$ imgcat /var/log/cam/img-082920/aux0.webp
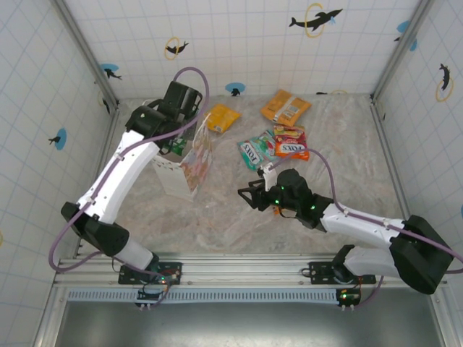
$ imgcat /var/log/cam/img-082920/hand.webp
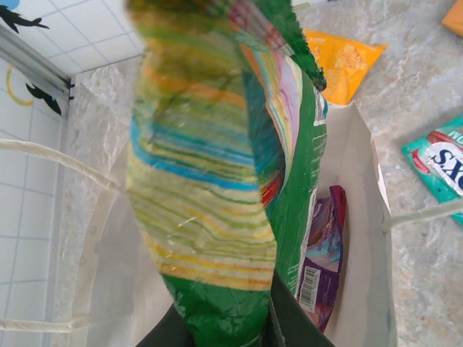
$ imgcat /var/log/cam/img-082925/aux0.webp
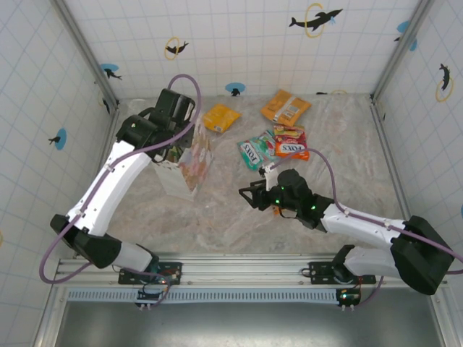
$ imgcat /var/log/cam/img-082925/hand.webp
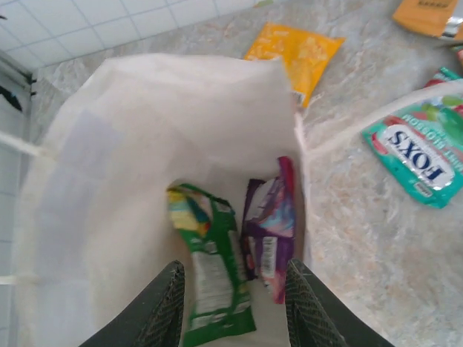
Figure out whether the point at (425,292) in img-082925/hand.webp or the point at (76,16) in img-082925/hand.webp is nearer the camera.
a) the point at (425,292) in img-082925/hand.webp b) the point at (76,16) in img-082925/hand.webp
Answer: a) the point at (425,292) in img-082925/hand.webp
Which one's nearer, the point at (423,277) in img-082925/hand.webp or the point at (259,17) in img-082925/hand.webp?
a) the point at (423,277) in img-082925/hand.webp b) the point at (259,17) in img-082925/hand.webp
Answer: a) the point at (423,277) in img-082925/hand.webp
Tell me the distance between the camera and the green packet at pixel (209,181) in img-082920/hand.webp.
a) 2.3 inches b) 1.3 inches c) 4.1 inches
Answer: a) 2.3 inches
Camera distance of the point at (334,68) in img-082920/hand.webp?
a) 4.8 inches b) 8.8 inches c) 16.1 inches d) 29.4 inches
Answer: c) 16.1 inches
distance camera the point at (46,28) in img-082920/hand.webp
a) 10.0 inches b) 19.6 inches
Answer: b) 19.6 inches
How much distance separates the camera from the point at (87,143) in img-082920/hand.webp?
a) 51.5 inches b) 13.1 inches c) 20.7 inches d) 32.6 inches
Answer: c) 20.7 inches
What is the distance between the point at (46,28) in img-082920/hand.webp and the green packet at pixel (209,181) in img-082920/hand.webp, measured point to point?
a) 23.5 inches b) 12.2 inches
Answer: a) 23.5 inches
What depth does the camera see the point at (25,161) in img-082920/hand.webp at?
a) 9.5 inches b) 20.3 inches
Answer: b) 20.3 inches
